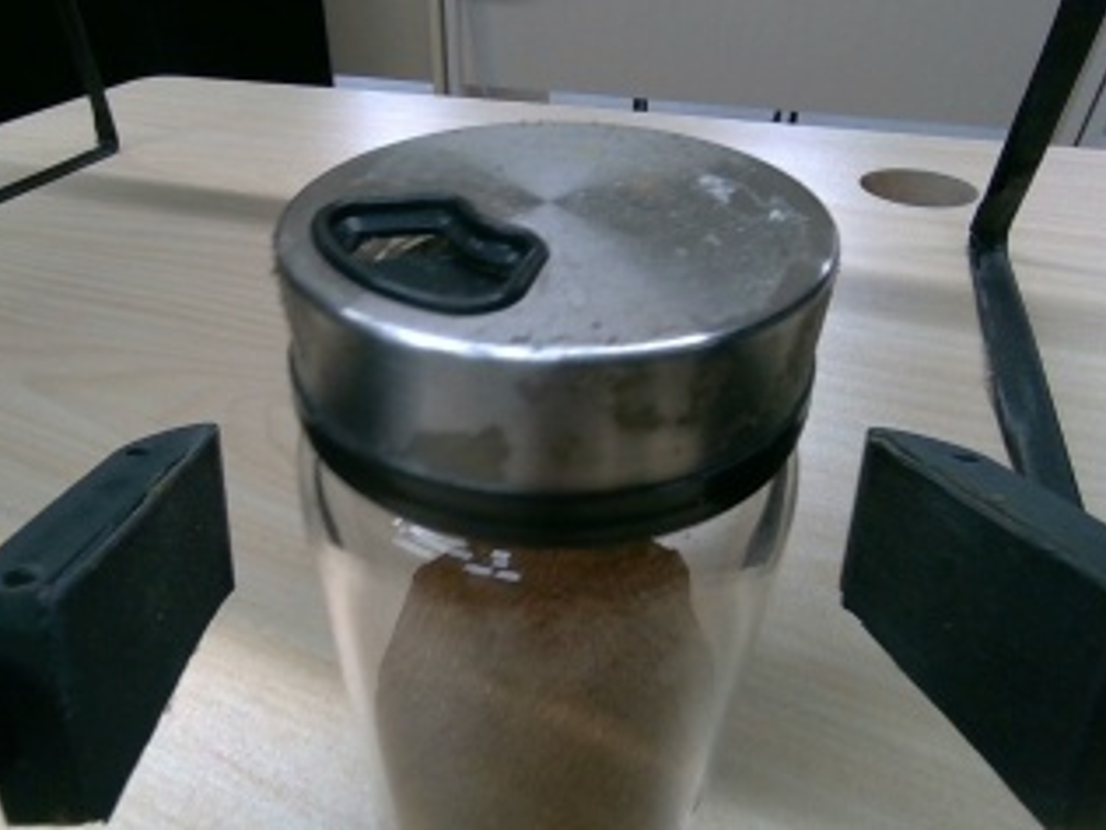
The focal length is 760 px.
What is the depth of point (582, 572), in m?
0.074
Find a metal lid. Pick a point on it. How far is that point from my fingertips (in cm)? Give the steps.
Where the fingertips would meet: pixel (524, 454), depth ≈ 11.2 cm
Metal lid: pixel (554, 278), depth ≈ 6.8 cm
Ahead = object depth - fingertip depth = 6.8 - 11.2 = -4.4 cm
Right of the fingertips ≈ -0.1 cm
Down from the fingertips ≈ -1.8 cm
Straight-line distance = sqrt(ahead^2 + right^2 + down^2) = sqrt((-4.4)^2 + (-0.1)^2 + (-1.8)^2) = 4.8 cm
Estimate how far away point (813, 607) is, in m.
0.168
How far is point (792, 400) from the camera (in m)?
0.072
